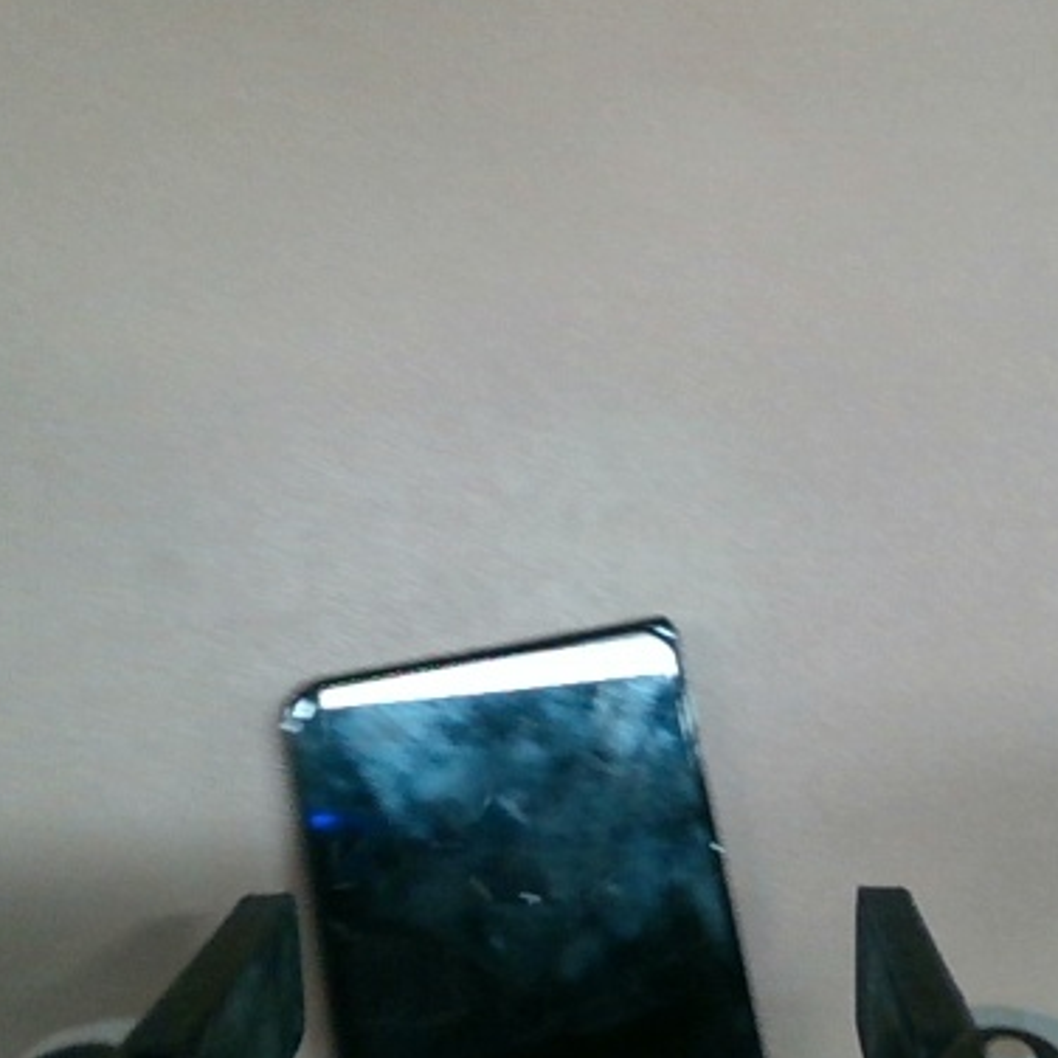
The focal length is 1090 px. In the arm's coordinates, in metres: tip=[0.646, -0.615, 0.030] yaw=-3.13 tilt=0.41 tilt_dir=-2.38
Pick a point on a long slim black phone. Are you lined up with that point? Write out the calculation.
Long slim black phone: at (519, 896)
Going straight down, the gripper lands at: (537, 893)
Error right in the image ~ -0.003 m
Error up in the image ~ 0.000 m
Image right, in the arm's axes = (cos(yaw), sin(yaw)) = (cos(-3.13), sin(-3.13)) = (-1.000, -0.012)
Image up, in the arm's axes = (-sin(yaw), cos(yaw)) = (0.012, -1.000)
Move = error right * image right + error up * image up = -0.003 * (-1.000, -0.012) + 0.000 * (0.012, -1.000) = (0.003, 0.000) m
Goal = tip + move = (0.646, -0.615) + (0.003, 0.000) = (0.649, -0.615) m
Distance to move = sqrt(0.003**2 + 0.000**2) = 0.003 m
Lined up (within 0.02 m)? 0.003 < 0.02, so yes
